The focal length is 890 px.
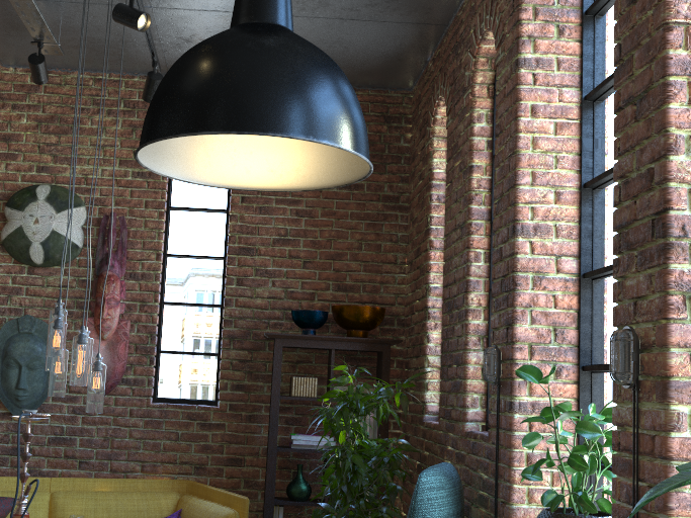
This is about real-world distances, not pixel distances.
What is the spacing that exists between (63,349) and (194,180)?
1955mm

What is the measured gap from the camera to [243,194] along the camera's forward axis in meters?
5.68

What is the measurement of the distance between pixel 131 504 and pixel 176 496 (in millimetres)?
290

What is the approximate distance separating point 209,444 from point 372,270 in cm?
149

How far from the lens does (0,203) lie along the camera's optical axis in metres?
5.50

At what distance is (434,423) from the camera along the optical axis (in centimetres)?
467

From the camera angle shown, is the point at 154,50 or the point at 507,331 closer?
the point at 507,331

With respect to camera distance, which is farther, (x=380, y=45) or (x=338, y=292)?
(x=338, y=292)

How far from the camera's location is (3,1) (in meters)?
4.64

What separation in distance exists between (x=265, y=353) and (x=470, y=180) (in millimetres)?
1989

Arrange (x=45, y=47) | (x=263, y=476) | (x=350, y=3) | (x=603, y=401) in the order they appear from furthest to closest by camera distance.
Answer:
(x=263, y=476)
(x=45, y=47)
(x=350, y=3)
(x=603, y=401)

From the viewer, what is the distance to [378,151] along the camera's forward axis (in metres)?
5.81

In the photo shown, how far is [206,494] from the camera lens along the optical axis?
5157 mm

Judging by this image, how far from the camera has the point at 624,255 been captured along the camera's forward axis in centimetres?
241

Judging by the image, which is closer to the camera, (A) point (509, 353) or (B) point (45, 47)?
(A) point (509, 353)

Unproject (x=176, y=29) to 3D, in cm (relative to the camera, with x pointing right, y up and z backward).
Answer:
(-96, 129, -497)

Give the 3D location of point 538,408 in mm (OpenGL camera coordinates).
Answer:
(705, -547, -3328)

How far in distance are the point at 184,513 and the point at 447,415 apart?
1.74 metres

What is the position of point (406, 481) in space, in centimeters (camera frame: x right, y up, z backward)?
(36, -132, -534)

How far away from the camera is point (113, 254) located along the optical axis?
5.45 meters

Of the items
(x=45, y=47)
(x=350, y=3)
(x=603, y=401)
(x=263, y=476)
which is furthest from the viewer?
(x=263, y=476)

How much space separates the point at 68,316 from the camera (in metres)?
5.45

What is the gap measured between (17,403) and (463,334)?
2.84 m
